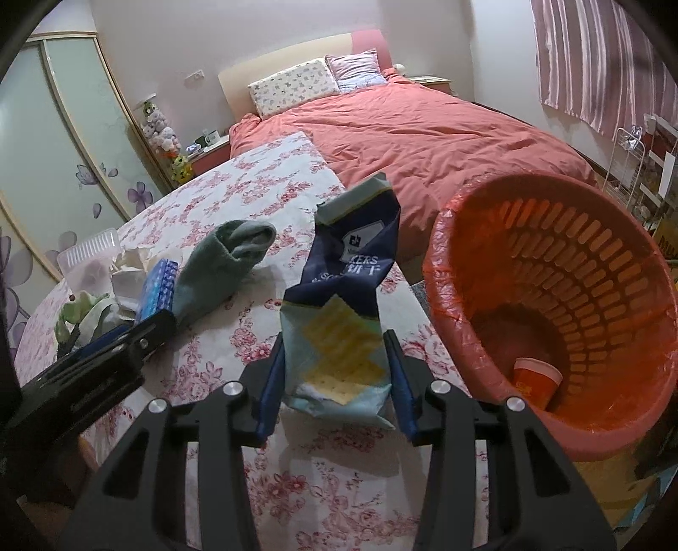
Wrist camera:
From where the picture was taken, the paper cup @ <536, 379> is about 275 mm away.
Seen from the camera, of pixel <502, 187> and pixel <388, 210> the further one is pixel <502, 187>.
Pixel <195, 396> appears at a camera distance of 136 mm.
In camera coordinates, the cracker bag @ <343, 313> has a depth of 98 mm.
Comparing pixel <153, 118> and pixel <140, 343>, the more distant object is pixel <153, 118>.
